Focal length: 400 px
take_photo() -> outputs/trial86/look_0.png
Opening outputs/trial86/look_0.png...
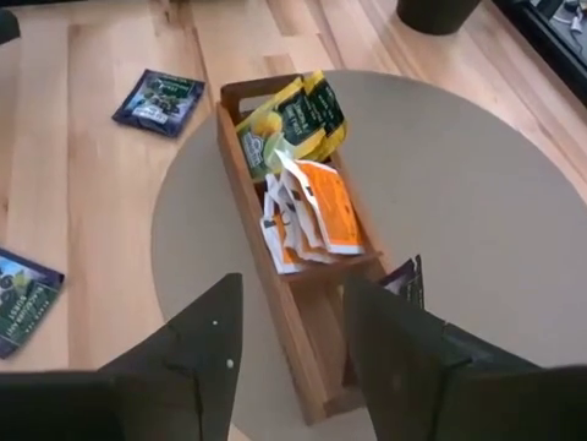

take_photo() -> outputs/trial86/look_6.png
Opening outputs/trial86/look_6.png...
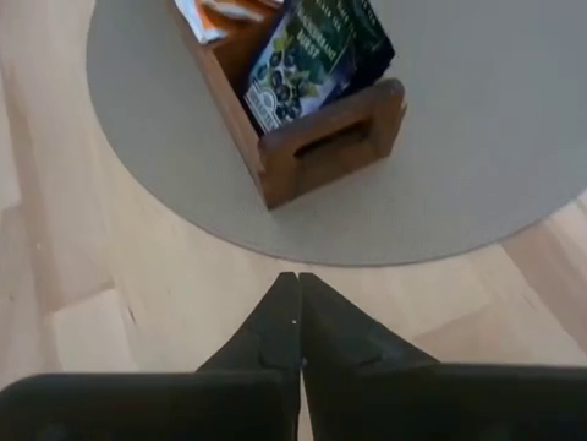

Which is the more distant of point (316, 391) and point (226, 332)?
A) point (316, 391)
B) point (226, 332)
B)
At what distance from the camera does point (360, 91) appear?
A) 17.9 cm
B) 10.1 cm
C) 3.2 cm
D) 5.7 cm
A)
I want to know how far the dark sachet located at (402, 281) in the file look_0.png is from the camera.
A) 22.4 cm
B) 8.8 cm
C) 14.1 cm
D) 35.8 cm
A)
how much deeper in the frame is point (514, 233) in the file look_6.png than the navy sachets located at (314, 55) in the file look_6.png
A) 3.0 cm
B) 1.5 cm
A)
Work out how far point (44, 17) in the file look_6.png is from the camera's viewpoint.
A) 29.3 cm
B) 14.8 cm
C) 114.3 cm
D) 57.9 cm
A)
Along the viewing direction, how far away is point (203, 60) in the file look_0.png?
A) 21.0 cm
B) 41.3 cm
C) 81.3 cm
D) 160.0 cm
B)
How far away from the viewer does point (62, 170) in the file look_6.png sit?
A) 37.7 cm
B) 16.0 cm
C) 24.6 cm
C)
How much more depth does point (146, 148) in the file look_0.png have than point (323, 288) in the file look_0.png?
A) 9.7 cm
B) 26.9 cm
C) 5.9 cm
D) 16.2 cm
C)
